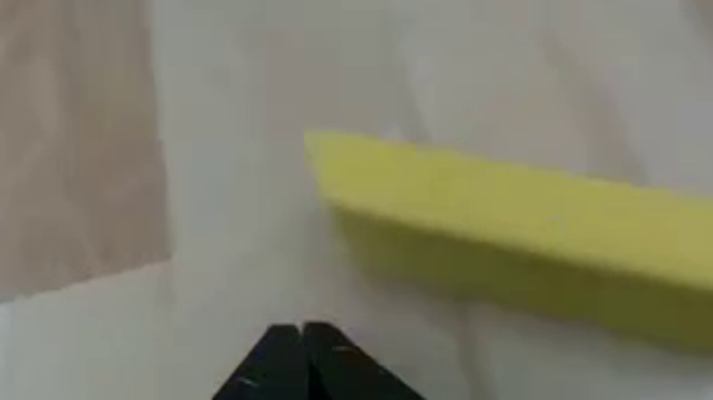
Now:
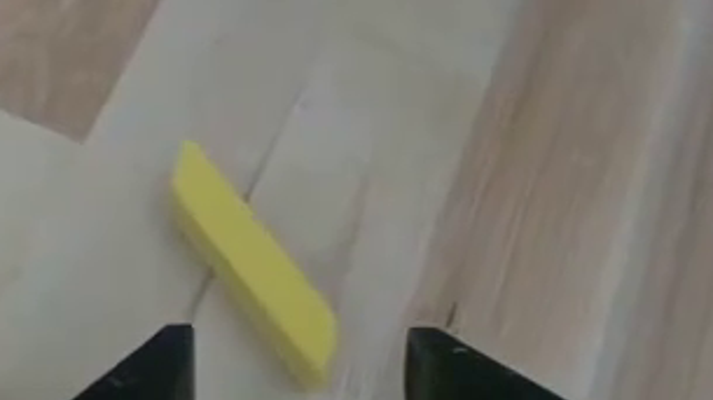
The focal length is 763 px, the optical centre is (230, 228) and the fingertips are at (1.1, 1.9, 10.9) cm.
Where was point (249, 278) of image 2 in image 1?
[534, 241]
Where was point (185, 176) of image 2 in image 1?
[340, 174]
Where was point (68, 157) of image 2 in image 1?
[169, 279]
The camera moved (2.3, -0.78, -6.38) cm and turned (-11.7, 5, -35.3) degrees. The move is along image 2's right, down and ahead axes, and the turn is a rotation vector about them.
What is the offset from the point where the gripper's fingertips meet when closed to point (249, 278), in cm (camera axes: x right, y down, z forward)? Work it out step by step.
Same point in image 1: (534, 241)
Lens distortion: small
Without the rotation = (534, 241) rotated by (11.7, -5, 35.3) degrees = (446, 245)
Parallax in x = 446 − 249 = 197 px
Pixels from centre = 446 − 230 = 216 px
Depth = (focal length × move right − pixels from centre × move ahead) ÷ parallax = (763 × 2.3 − 216 × (-6.38)) ÷ 197 = (1754.9 − (-1378.08)) ÷ 197 = 3132.98 ÷ 197 = 15.9 cm
Right of the camera = (x − centre x) × depth ÷ focal length = (249 − 230) × 15.9 ÷ 763 = 0.4 cm
Down from the camera = (y − centre y) × depth ÷ focal length = (278 − 228) × 15.9 ÷ 763 = 1.0 cm
From the fingertips = (right, down, depth) − fingertips = (0.4, 1.0, 15.9) − (1.1, 1.9, 10.9) = (-0.7, -0.9, 5.0) cm
Would closing now pinch that exact spot? no
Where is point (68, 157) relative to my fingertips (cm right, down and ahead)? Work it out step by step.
Same point in image 1: (169, 279)
Lens distortion: small
Without the rotation = (169, 279) rotated by (11.7, -5, 35.3) degrees = (133, 66)
Parallax in y = 66 − 157 = -91 px
Pixels from centre = 66 − 228 = -162 px
Depth = (focal length × move down − pixels from centre × move ahead) ÷ parallax = (763 × (-0.78) − (-162) × (-6.38)) ÷ (-91) = (-595.14 − 1033.56) ÷ (-91) = -1628.7 ÷ (-91) = 17.9 cm
Right of the camera = (x − centre x) × depth ÷ focal length = (68 − 230) × 17.9 ÷ 763 = -3.8 cm
Down from the camera = (y − centre y) × depth ÷ focal length = (157 − 228) × 17.9 ÷ 763 = -1.7 cm
From the fingertips = (right, down, depth) − fingertips = (-3.8, -1.7, 17.9) − (1.1, 1.9, 10.9) = (-4.9, -3.6, 7.0) cm
Would closing now pinch that exact spot? no
